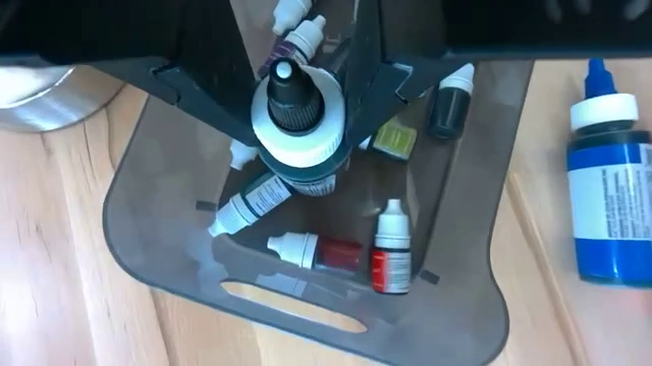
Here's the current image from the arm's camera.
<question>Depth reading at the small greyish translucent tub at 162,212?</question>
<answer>19.0 cm.</answer>
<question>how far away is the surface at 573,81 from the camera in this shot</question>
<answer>19.6 cm.</answer>
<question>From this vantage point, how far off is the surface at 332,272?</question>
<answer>17.6 cm.</answer>
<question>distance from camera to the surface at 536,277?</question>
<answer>18.3 cm.</answer>
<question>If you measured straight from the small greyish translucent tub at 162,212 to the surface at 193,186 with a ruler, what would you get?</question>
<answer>2.3 cm.</answer>
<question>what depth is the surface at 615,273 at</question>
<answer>15.5 cm.</answer>
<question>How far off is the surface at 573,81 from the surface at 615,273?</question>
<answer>11.2 cm.</answer>
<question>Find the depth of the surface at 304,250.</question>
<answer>17.0 cm.</answer>
